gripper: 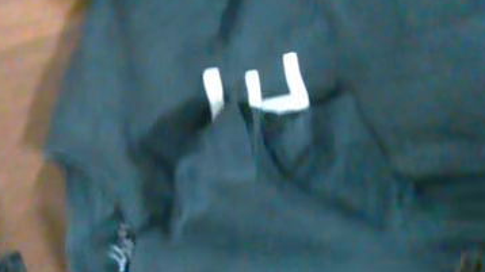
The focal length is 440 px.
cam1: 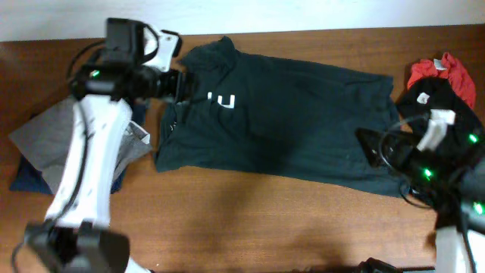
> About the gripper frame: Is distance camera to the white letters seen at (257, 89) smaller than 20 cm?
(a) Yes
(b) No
b
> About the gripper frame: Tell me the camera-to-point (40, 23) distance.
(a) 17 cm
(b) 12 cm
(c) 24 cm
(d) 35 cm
d
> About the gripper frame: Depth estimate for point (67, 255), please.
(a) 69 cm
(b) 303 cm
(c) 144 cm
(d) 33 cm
d
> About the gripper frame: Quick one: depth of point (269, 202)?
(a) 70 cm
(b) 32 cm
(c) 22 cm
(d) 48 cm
b
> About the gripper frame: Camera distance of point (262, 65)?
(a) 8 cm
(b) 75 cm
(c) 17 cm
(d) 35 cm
d
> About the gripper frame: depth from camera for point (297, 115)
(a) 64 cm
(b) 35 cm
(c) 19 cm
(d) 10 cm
b
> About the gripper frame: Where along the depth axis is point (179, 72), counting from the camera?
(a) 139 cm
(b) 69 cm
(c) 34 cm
c
